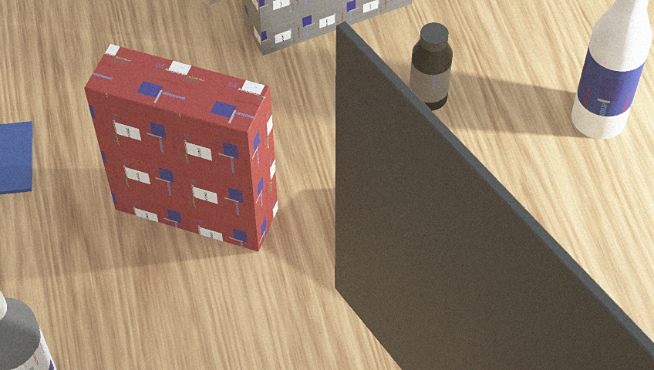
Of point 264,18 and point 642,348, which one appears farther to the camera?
point 264,18

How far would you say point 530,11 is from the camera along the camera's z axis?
1.467 meters

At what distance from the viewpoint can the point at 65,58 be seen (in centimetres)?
142.8

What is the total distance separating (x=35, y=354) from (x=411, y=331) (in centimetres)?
33.8

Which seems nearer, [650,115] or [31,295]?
[31,295]

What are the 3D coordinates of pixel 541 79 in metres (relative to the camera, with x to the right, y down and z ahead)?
(0.243, -0.120, 1.408)

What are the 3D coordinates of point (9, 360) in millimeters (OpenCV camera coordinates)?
(-277, 153, 1080)

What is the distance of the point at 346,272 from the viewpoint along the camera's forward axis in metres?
1.116

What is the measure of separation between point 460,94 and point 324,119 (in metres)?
0.158

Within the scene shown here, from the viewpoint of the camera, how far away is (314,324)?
48.38 inches

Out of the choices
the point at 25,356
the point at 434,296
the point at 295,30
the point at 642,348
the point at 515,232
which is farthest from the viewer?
the point at 295,30

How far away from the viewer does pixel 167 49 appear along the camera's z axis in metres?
1.435

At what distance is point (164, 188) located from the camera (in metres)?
1.238

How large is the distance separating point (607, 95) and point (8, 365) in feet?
2.170

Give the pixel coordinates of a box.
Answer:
(186, 145)

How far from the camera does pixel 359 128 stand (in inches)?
36.36

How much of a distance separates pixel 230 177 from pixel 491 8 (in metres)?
0.456

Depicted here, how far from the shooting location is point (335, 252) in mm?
1114
